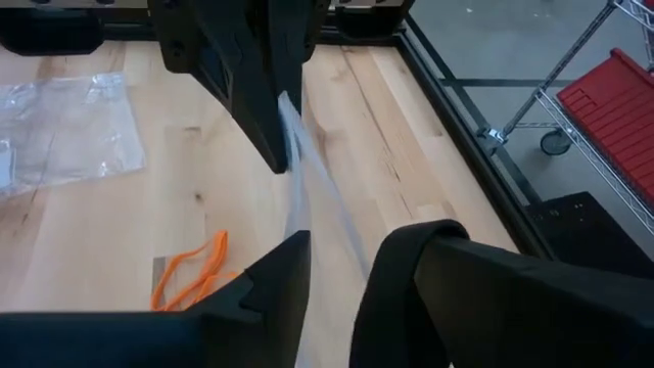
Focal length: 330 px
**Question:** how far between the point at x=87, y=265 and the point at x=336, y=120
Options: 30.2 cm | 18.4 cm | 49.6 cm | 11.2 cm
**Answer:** 30.2 cm

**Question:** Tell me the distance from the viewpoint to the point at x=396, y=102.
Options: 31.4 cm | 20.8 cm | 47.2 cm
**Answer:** 47.2 cm

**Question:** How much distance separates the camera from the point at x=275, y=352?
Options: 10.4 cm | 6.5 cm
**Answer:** 6.5 cm

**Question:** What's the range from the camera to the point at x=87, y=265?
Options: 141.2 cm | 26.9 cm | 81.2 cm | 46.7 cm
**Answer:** 26.9 cm

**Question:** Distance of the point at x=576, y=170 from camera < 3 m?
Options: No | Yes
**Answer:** Yes

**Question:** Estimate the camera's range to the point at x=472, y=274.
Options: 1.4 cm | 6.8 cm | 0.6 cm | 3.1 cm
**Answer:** 6.8 cm

